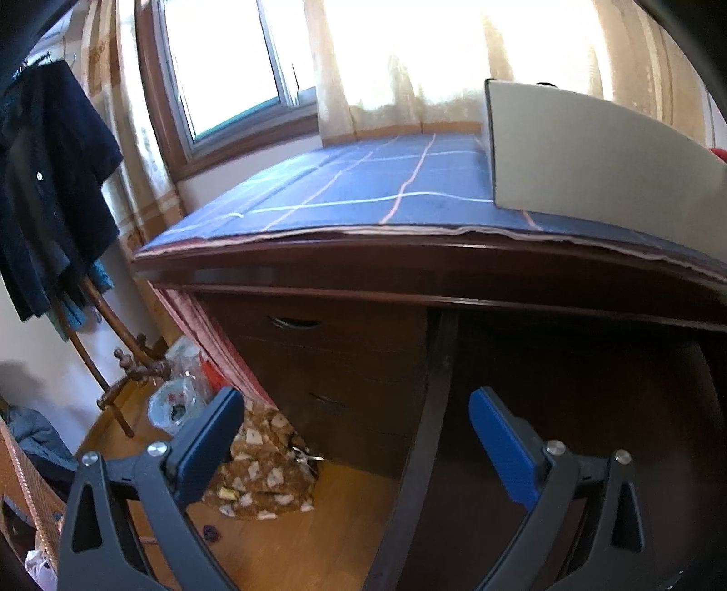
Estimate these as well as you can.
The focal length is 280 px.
Camera-to-spot at pixel <343, 383> range? Answer in centimetres. Format: JSON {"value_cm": 36.0}
Where along the depth axis is the spot at pixel <277, 514>, counting from the camera? Answer in centimetres. Format: JSON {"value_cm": 59.6}
Camera-to-spot at pixel <309, 362> range? Answer in centimetres. Format: JSON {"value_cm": 35.2}
If you measured from the camera, would the spot at pixel <171, 338> or the spot at pixel <429, 456> be closer? Format: JSON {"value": "spot at pixel <429, 456>"}
What's the distance from my viewpoint to the spot at pixel <155, 364>? Answer in centimetres. Format: JSON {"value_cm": 89.9}
How far into the scene is the spot at pixel <570, 242>, counting from the camera? Answer in centimetres. Format: JSON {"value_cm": 11.6}
